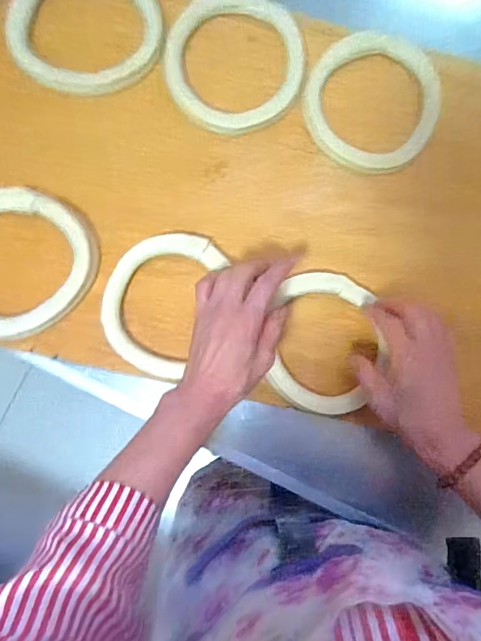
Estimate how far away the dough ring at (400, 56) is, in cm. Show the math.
Opposite edges: (371, 31), (371, 173)
Actual size ≈ 15.1 cm
Apparent size = 173 - 31 = 142 px
Focal length ≈ 430 px
Distance from the camera = focal length * actual size / apparent size = 430 * 15.1 / 142 = 45.7 cm
